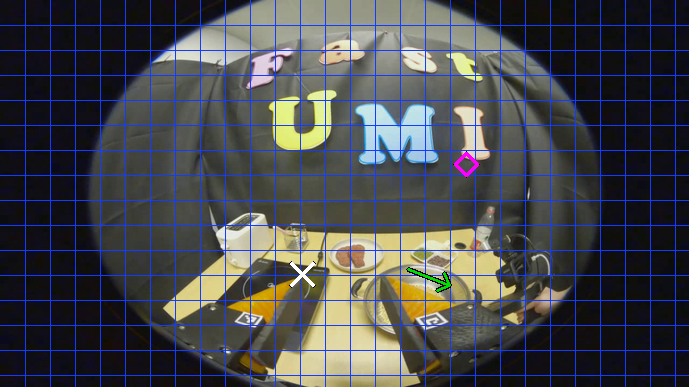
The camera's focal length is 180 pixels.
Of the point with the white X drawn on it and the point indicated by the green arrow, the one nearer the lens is the point indicated by the green arrow.
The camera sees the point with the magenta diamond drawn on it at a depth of 27.8 inches.
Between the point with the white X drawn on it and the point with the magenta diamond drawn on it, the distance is 36.2 inches.
